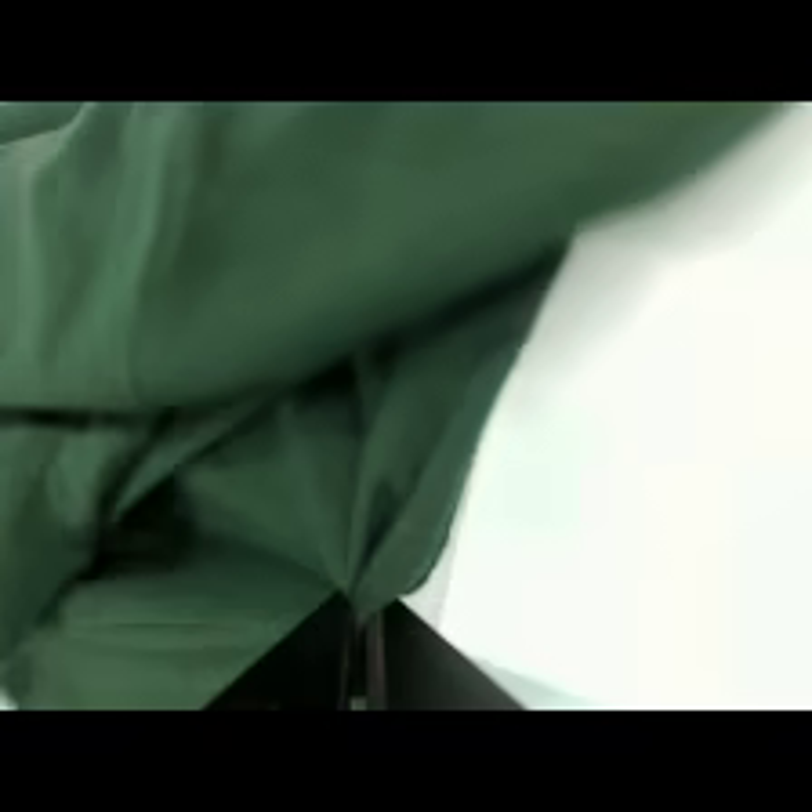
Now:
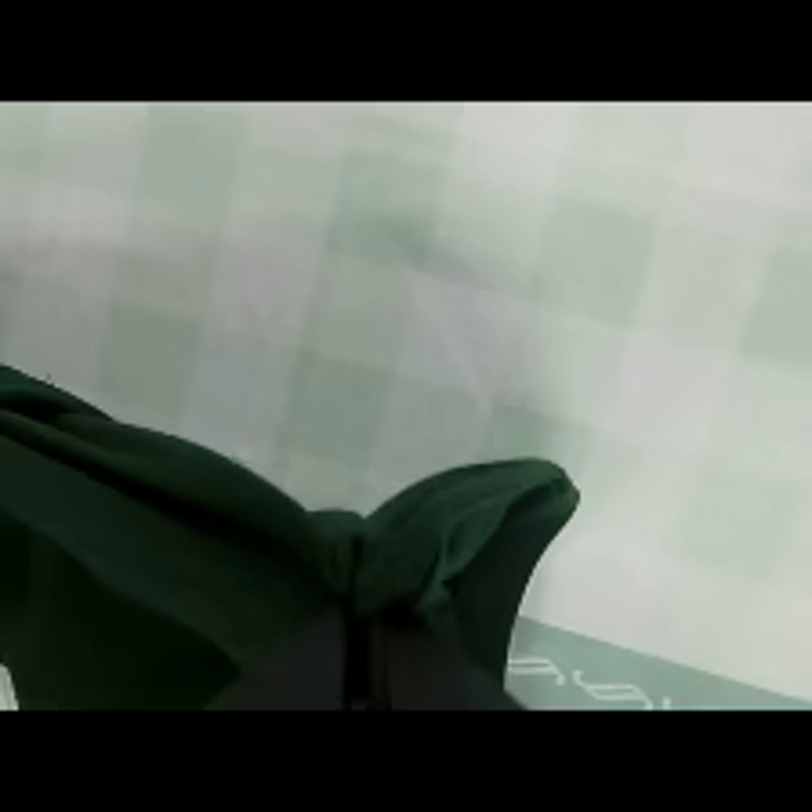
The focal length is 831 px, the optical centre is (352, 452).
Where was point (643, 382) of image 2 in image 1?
out of view
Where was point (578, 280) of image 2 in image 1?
out of view
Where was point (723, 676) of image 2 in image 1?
out of view
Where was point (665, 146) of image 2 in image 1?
out of view
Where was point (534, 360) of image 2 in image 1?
out of view
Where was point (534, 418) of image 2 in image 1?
out of view
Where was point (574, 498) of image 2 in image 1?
out of view
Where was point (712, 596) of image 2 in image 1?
out of view
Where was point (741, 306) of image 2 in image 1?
out of view
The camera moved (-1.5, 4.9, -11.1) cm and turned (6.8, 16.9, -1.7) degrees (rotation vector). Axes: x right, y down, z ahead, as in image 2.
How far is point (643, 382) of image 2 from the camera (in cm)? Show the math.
Same point in image 1: out of view, so can't triangulate
Depth ≈ 30.8 cm
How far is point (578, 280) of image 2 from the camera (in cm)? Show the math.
Same point in image 1: out of view, so can't triangulate
Depth ≈ 30.8 cm
